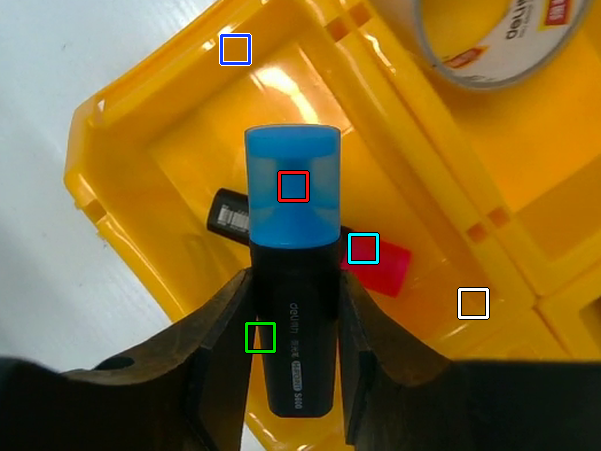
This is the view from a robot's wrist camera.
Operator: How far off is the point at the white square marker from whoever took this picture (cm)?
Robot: 17.0 centimetres
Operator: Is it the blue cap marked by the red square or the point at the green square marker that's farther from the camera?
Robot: The point at the green square marker
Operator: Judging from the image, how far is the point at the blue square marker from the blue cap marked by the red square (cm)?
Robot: 11.5 centimetres
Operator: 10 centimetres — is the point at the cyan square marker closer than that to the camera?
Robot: No
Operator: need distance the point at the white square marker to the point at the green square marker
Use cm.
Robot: 8.3 centimetres
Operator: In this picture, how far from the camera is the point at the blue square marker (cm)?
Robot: 20.6 centimetres
